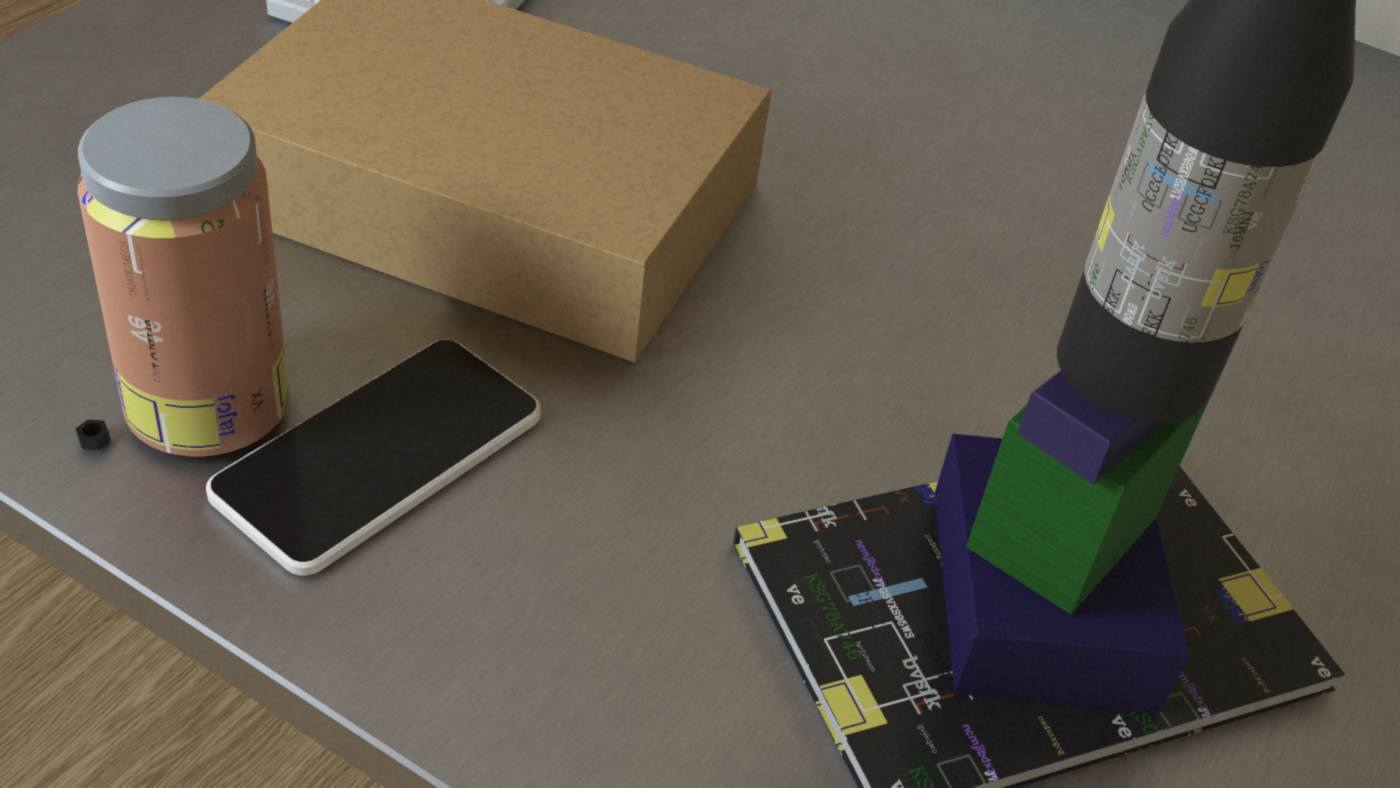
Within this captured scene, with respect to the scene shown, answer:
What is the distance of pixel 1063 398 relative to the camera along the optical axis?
58.7 cm

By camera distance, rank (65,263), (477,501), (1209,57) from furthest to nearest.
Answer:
(65,263)
(477,501)
(1209,57)

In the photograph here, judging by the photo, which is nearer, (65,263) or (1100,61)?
(65,263)

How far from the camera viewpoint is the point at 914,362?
823mm

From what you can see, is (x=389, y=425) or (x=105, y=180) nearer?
(x=105, y=180)

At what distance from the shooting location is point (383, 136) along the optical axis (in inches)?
31.83

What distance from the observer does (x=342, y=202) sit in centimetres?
80.9

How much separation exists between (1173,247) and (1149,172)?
0.027 metres

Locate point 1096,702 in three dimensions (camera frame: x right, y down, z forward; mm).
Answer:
(164, 128, 657)

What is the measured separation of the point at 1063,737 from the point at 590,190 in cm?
34.8

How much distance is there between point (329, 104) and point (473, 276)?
12.1 cm

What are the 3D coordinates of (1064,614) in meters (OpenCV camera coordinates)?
(0.147, 0.089, 0.642)

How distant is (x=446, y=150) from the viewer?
0.805m

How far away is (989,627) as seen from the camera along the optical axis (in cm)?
63.3

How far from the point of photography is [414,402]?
75.3 cm

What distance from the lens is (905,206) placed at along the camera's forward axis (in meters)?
0.921
